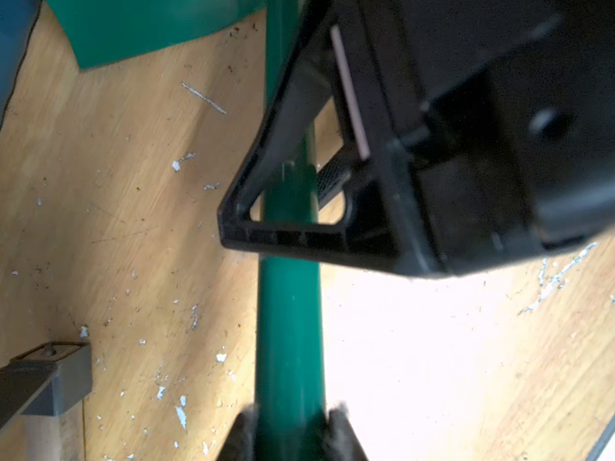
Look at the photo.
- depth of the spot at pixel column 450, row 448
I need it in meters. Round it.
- approximately 0.21 m
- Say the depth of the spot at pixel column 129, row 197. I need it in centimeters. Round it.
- approximately 19 cm
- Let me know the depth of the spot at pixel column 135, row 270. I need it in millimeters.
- approximately 195 mm
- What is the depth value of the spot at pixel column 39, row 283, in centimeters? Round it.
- approximately 19 cm
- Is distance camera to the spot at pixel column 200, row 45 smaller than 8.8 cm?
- no
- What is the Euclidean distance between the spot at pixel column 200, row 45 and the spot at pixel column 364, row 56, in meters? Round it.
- approximately 0.16 m
